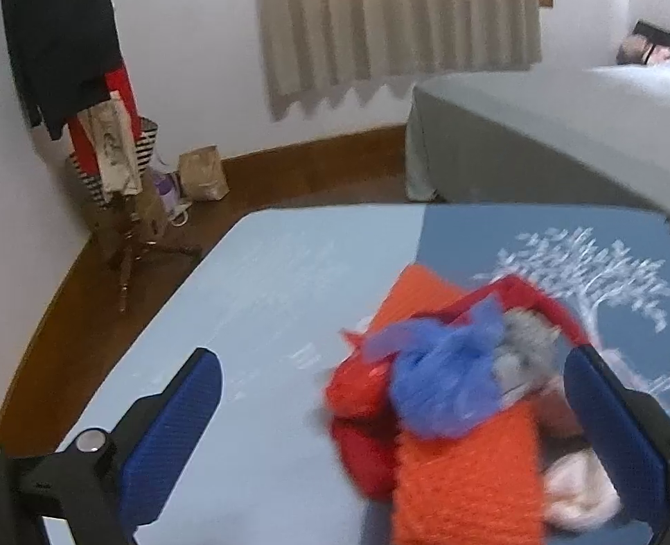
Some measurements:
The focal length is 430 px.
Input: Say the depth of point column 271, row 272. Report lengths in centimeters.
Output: Looks like 48.6 centimeters.
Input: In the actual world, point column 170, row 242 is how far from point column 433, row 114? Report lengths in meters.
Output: Roughly 1.231 meters in a straight line.
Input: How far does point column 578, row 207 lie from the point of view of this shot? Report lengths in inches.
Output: Point column 578, row 207 sits about 19.2 inches away.
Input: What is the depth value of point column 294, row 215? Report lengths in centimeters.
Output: Maybe 59.4 centimeters.
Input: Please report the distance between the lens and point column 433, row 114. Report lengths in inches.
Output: Roughly 60.5 inches.
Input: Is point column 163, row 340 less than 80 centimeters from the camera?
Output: yes
